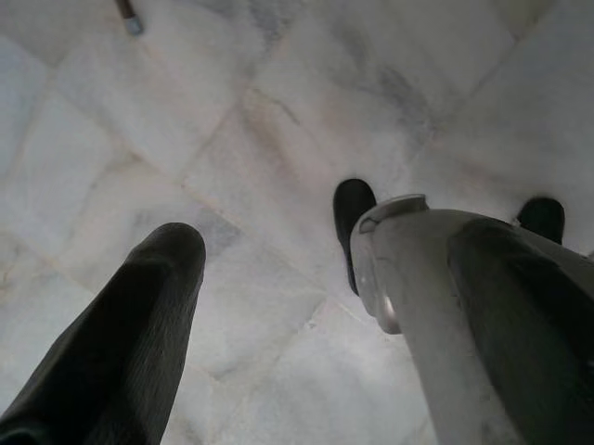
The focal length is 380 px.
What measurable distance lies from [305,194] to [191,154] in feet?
0.63

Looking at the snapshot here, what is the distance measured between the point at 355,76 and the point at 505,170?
27.2 cm

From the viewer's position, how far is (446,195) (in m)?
0.58

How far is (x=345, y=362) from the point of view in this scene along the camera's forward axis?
61.9cm

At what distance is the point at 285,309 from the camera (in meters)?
0.61

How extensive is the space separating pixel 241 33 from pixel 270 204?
264 millimetres

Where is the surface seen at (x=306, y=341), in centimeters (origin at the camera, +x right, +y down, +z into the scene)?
(1.1, 19.7, 61.9)

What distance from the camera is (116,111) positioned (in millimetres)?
595

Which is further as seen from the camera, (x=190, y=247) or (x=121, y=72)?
(x=121, y=72)

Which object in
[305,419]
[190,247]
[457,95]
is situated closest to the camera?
[190,247]

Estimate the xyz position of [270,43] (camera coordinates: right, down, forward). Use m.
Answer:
(-0.045, -0.273, 0.569)

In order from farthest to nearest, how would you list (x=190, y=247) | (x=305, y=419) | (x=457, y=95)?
1. (x=305, y=419)
2. (x=457, y=95)
3. (x=190, y=247)

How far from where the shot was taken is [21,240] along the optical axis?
63.4cm

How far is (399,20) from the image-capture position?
556 mm

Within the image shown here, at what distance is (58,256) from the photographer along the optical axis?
2.077ft

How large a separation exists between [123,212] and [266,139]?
0.872 ft

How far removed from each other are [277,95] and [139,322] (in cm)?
55.7

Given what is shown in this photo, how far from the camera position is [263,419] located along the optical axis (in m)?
0.64

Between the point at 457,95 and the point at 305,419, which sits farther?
the point at 305,419

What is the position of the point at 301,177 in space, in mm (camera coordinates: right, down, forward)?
(2, -70, 590)

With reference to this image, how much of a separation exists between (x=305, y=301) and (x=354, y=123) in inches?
11.51

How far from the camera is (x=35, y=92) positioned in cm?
59.9

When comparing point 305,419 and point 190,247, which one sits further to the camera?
point 305,419
